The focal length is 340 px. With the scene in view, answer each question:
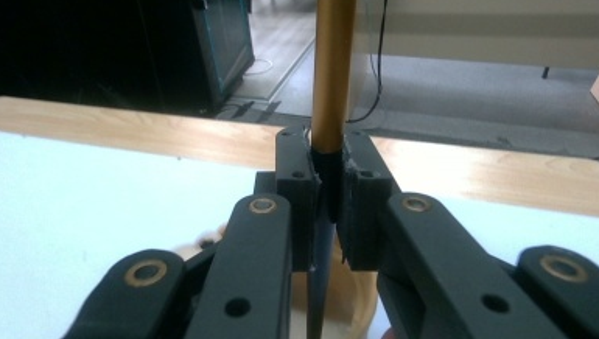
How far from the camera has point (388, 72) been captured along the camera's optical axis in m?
2.02

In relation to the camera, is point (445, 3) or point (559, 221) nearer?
point (559, 221)

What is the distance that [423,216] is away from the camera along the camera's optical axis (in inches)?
2.85

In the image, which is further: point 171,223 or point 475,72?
point 475,72

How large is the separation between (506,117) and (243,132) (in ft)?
5.21

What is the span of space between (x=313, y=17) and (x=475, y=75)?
150.5cm

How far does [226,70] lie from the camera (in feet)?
5.57

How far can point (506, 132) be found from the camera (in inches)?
58.61

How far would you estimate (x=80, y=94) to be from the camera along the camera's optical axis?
1.31 m

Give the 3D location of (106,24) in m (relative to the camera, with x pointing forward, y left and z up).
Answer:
(1.175, 0.685, 0.517)

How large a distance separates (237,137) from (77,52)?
1.20 metres

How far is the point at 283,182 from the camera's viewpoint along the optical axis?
84 mm

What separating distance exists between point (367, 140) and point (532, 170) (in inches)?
11.52

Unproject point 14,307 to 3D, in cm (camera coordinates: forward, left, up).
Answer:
(21.5, 18.4, -8.9)

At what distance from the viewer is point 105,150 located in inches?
13.49

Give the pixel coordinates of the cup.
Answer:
[355, 308]

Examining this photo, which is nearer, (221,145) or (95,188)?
(95,188)

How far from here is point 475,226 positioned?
9.76 inches
